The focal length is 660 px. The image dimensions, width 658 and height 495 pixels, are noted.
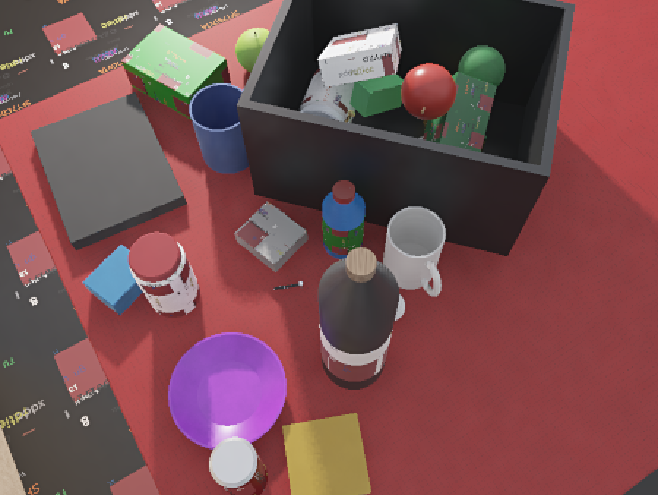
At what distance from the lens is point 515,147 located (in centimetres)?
107.1

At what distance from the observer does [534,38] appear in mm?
976

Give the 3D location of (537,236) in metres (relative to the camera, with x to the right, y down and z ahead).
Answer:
(0.318, -0.017, 1.000)

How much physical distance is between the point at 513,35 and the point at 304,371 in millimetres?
584

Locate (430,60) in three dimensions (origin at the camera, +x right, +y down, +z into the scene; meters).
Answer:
(0.168, -0.308, 1.076)

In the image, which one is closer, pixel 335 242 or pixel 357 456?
pixel 357 456

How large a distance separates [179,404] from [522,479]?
1.486 feet

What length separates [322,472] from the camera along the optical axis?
2.761 ft

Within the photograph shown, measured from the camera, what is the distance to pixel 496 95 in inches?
43.49

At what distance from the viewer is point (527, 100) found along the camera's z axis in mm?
1093

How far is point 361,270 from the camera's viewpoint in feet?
2.086

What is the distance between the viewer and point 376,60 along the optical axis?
2.833ft

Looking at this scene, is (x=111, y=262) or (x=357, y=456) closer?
(x=357, y=456)

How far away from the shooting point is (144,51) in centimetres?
108.9

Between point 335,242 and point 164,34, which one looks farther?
point 164,34

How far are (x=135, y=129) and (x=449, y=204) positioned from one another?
0.523 meters

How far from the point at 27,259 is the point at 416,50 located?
1.168 metres
